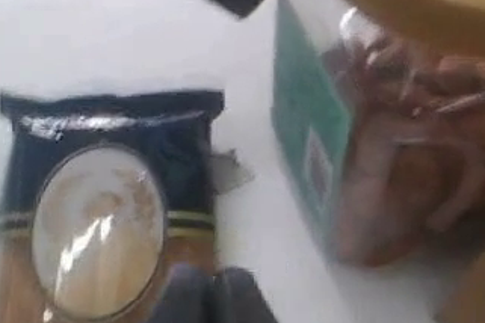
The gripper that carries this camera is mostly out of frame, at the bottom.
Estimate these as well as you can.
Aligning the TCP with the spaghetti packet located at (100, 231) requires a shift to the left.
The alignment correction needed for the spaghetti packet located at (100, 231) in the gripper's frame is 4.0 cm left and 6.6 cm down.
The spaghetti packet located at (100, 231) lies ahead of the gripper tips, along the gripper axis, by 15.2 cm.
